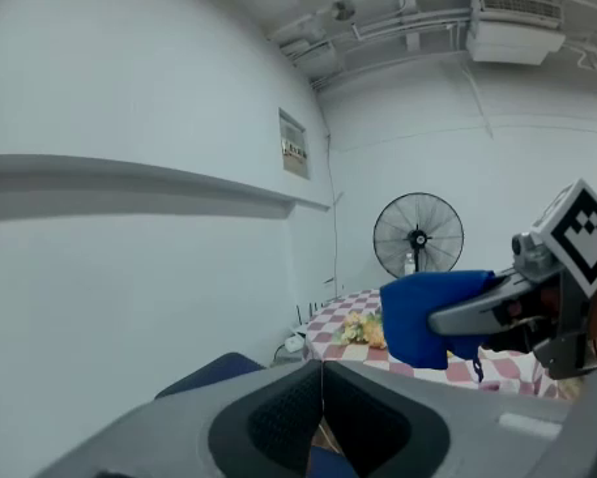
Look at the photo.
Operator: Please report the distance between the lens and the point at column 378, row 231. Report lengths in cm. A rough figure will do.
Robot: 162
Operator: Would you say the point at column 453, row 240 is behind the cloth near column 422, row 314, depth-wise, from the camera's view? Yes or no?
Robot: Yes
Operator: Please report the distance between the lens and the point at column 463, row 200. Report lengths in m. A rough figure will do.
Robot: 1.48
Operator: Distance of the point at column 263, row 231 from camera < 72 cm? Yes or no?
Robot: No
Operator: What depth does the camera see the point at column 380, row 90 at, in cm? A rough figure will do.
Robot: 184
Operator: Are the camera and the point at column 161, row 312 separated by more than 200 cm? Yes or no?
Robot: No
